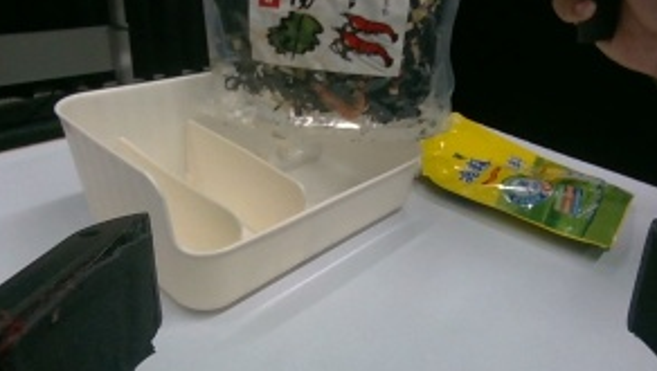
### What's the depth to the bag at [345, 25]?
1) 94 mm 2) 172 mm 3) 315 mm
3)

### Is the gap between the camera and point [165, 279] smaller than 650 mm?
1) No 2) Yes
2)

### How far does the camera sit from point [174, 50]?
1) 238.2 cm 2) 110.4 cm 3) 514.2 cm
1)

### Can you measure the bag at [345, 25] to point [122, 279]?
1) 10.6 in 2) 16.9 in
1)

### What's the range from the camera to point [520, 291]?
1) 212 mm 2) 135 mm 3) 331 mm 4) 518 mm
3)

